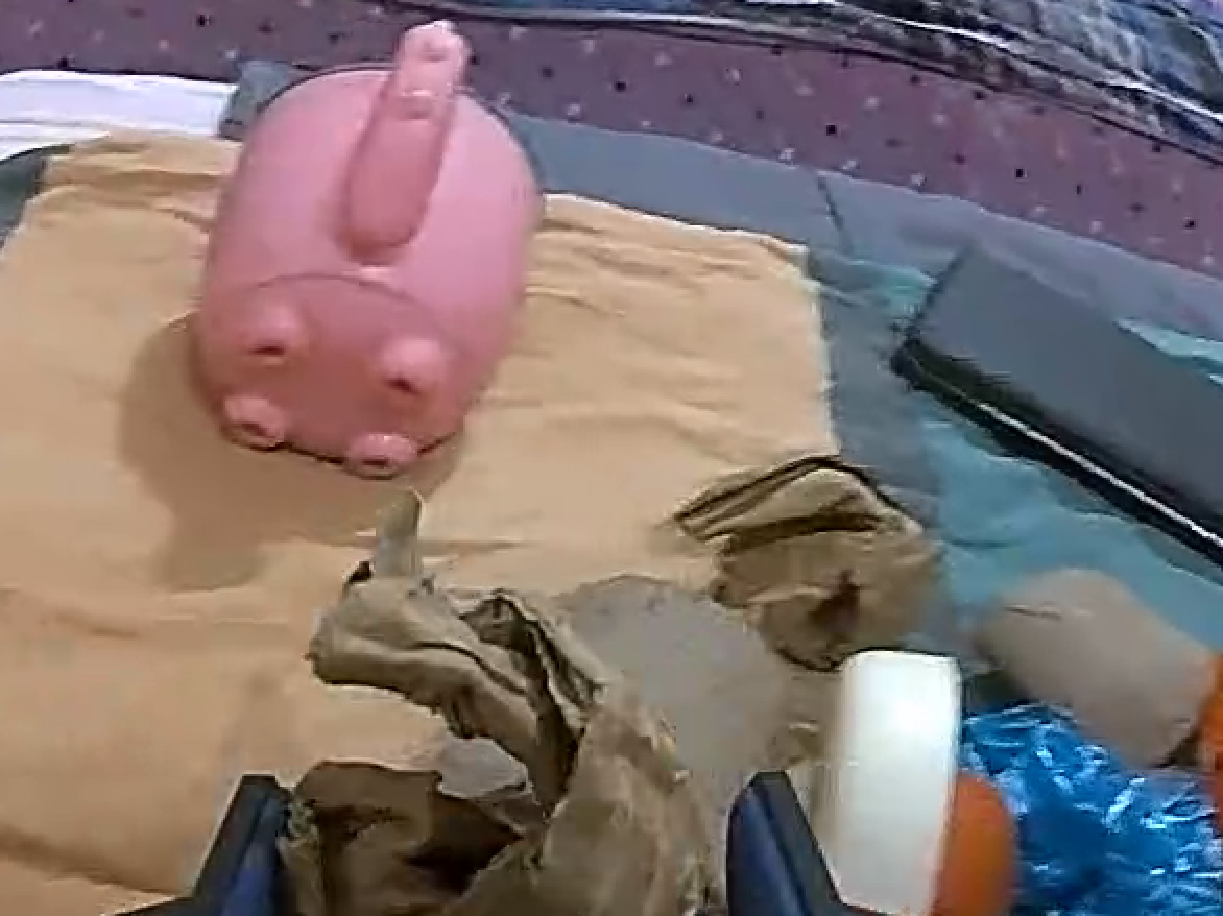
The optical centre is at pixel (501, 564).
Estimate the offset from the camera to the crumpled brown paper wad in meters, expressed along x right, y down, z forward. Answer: [0.000, 0.028, 0.103]
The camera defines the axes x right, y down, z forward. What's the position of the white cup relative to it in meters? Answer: [0.056, 0.043, 0.180]
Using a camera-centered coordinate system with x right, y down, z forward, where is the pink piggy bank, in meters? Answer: [-0.026, -0.043, 0.260]
